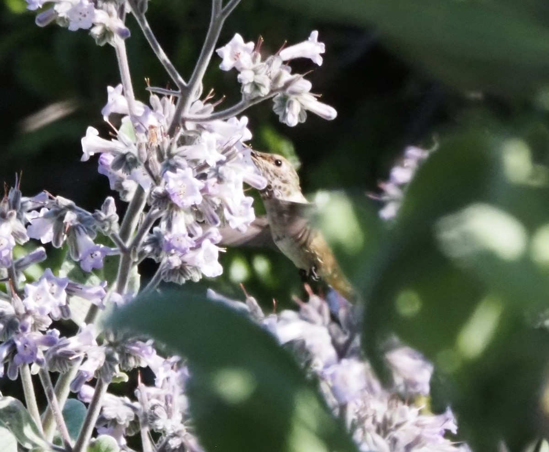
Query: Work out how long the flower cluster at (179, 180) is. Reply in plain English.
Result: Around 88 millimeters, longest side.
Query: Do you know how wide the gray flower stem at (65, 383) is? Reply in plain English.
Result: About 6 millimeters, judging by the image.
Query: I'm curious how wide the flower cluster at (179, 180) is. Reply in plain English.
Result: That'd be about 58 millimeters.
